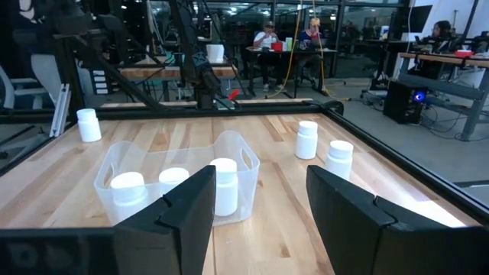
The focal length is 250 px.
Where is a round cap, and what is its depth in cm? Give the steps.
Position in the image: (340, 147)
Opposite edges: (330, 148), (352, 151)
Apparent size = √((352 − 330)² + (151 − 148)²) = 22 px
Physical size ≈ 3.3 cm
Distance from the camera = focal length × physical size ÷ apparent size = 250 × 3.3 ÷ 22 = 37.5 cm
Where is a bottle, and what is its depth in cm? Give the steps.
Position in the image: (306, 145)
Opposite edges: (304, 159), (309, 121)
Apparent size = √((309 − 304)² + (159 − 121)²) = 38 px
Physical size ≈ 7.9 cm
Distance from the camera = focal length × physical size ÷ apparent size = 250 × 7.9 ÷ 38 = 52.0 cm
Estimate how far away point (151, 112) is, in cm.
72.5
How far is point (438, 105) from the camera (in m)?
2.986
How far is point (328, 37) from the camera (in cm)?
426.4
